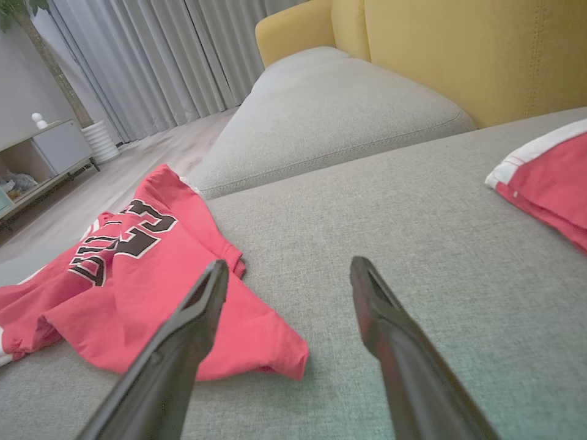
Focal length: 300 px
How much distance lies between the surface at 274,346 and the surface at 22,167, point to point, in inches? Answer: 117.8 inches
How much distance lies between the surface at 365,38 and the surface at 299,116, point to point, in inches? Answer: 40.4 inches
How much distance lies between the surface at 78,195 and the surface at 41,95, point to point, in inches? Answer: 47.7 inches
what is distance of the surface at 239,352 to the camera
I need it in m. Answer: 0.150 meters
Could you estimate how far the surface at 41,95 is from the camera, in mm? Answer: 2674 millimeters
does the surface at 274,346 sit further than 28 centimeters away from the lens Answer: no
